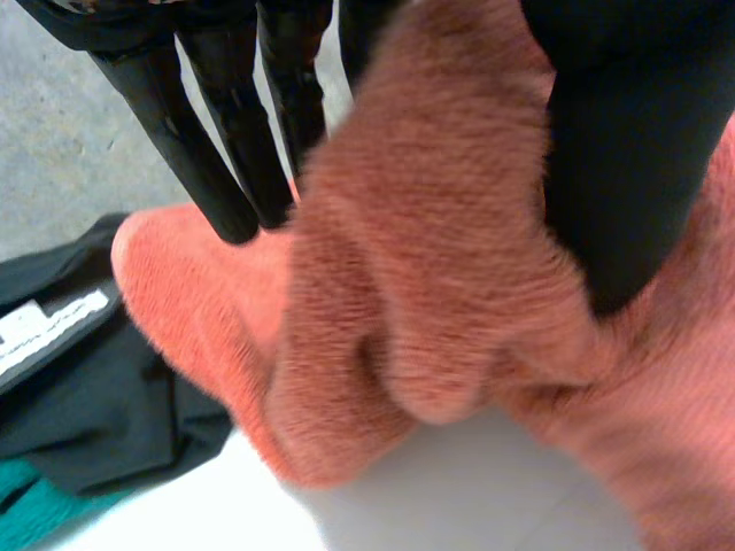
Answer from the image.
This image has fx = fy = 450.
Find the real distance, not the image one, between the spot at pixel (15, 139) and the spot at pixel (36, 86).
Looks like 6.0 centimeters.
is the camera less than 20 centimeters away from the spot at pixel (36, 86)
No
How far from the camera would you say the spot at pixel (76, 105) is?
48.6 centimeters.
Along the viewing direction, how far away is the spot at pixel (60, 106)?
Roughly 48.1 centimeters from the viewpoint.
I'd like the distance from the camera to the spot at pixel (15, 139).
Roughly 47.1 centimeters from the viewpoint.
